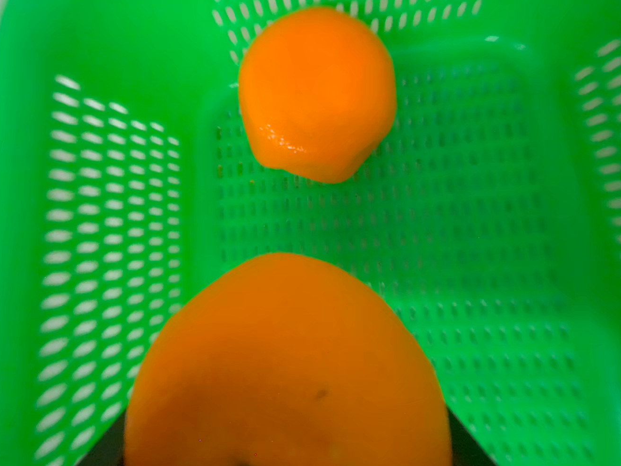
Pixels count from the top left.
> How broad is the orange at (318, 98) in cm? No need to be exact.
7 cm
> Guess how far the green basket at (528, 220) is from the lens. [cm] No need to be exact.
16 cm
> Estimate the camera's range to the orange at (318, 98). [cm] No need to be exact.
13 cm
